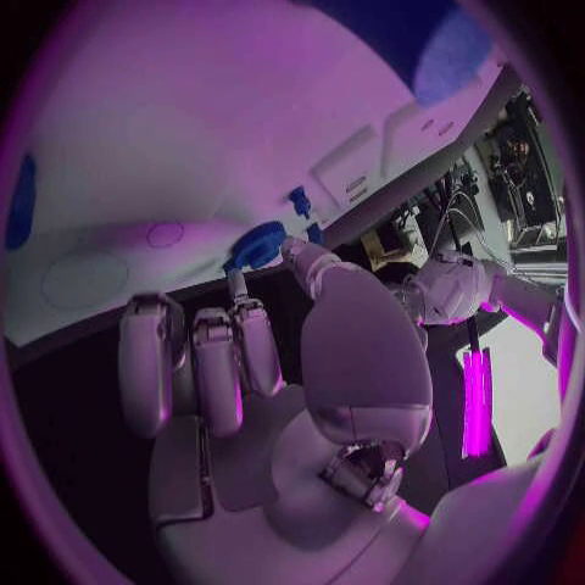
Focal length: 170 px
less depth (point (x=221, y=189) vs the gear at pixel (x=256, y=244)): point (x=221, y=189)
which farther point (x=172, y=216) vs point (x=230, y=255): point (x=230, y=255)
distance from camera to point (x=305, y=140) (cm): 7.9
